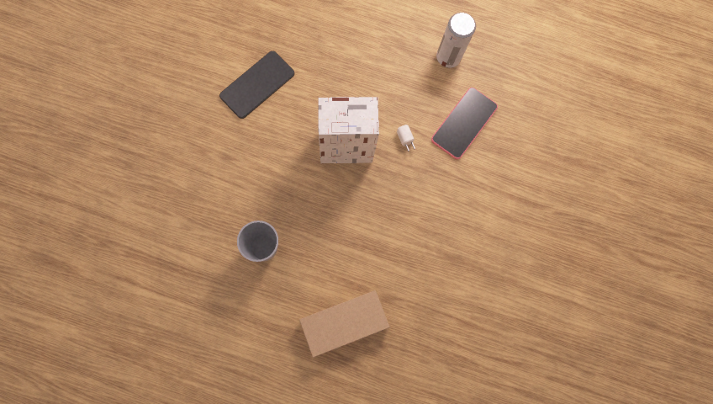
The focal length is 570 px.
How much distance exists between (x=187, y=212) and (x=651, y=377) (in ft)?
3.078

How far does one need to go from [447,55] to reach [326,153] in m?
0.321

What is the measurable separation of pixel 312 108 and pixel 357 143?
0.192 metres

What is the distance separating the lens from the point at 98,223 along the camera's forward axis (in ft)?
3.597

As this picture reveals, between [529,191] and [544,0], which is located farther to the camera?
[544,0]

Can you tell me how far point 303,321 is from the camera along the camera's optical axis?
3.392 ft

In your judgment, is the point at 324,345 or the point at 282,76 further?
the point at 282,76

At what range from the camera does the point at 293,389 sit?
104.5 centimetres

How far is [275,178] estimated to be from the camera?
1129 mm

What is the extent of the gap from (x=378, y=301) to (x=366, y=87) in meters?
0.439

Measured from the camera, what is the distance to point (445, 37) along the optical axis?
1106mm

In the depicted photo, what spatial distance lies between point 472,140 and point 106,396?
0.845 metres

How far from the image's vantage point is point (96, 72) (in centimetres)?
116.2

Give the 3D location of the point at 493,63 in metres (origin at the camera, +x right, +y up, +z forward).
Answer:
(0.288, 0.292, 1.201)

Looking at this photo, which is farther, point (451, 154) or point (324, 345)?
point (451, 154)

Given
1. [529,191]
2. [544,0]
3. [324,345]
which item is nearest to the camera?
[324,345]

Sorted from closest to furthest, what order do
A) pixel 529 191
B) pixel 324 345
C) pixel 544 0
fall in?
pixel 324 345 < pixel 529 191 < pixel 544 0

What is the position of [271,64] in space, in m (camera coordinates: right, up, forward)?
(-0.176, 0.283, 1.172)

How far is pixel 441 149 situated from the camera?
1153 millimetres

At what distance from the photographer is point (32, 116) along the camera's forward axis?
44.76 inches

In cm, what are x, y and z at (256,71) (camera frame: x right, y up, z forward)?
(-20.4, 26.8, 116.8)

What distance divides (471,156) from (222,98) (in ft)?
1.696

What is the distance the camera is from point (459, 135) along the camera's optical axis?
1155 mm
